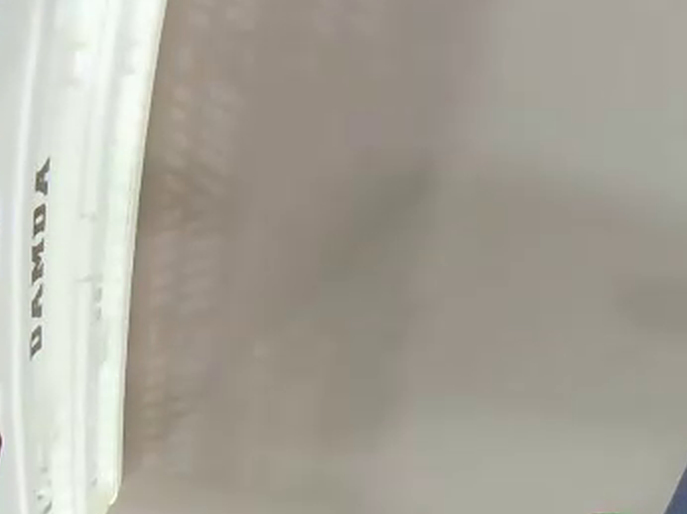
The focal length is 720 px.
What's the range from the camera to the Shopping basket at (x=86, y=92)?

Estimated at 25.5 centimetres.

Now find how far the Shopping basket at (x=86, y=92) is from the point at (x=126, y=58).

I'd say 5.2 centimetres.

I'd like to know the distance between the point at (x=284, y=237) and the point at (x=203, y=266).

That's roughly 4.6 centimetres.

How far is the point at (x=447, y=493) away from the point at (x=610, y=266)?

16.8 centimetres or so.

Based on this photo, what's the distance between the point at (x=662, y=501) and the point at (x=662, y=225)?

Just about 19.1 centimetres.

Distance of the point at (x=662, y=501) from the lens?

It's about 42.7 centimetres away.

